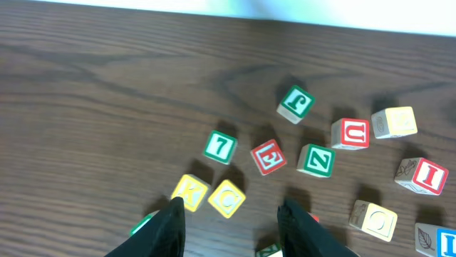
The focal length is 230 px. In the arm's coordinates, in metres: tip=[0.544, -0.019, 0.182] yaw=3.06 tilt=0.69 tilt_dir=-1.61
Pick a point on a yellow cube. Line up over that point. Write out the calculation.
Yellow cube: pixel (226, 198)
Spot straight below the gripper: (232, 194)
Offset right in the picture: about -0.006 m
Offset up in the picture: about -0.004 m
Picture right, in the arm's axes = (cos(yaw), sin(yaw)) = (cos(3.06), sin(3.06)) = (-0.997, 0.082)
Picture up, in the arm's axes = (-sin(yaw), cos(yaw)) = (-0.082, -0.997)
Move = offset right * picture right + offset up * picture up = -0.006 * (-0.997, 0.082) + (-0.004) * (-0.082, -0.997) = (0.006, 0.003) m
New position = tip + move = (0.544, -0.019) + (0.006, 0.003) = (0.550, -0.016) m
Length of the move = sqrt(0.006^2 + 0.003^2) = 0.007 m
Lined up to begin with (within 0.02 m)? 0.007 < 0.02, so yes
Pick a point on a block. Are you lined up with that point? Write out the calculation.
Block: pixel (296, 103)
Spot straight below the gripper: (232, 194)
Offset right in the picture: about 0.072 m
Offset up in the picture: about 0.099 m
Picture right, in the arm's axes = (cos(yaw), sin(yaw)) = (cos(3.06), sin(3.06)) = (-0.997, 0.082)
Picture up, in the arm's axes = (-sin(yaw), cos(yaw)) = (-0.082, -0.997)
Move = offset right * picture right + offset up * picture up = 0.072 * (-0.997, 0.082) + 0.099 * (-0.082, -0.997) = (-0.080, -0.093) m
New position = tip + move = (0.544, -0.019) + (-0.080, -0.093) = (0.464, -0.112) m
Length of the move = sqrt((-0.080)^2 + (-0.093)^2) = 0.123 m
Lined up (within 0.02 m)? 0.123 >= 0.02, so no
